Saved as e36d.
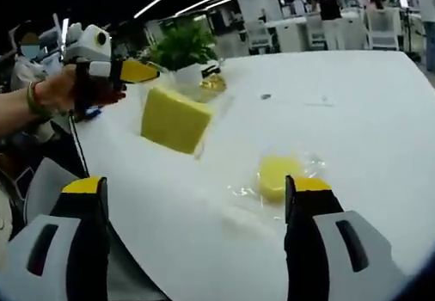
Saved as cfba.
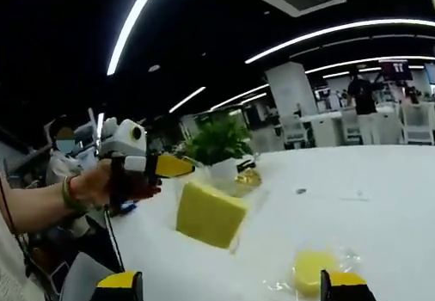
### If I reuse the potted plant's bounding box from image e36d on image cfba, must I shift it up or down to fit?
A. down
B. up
A. down

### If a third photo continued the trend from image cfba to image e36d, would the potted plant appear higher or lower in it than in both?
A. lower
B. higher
B. higher

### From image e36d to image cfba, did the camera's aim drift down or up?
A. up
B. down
A. up

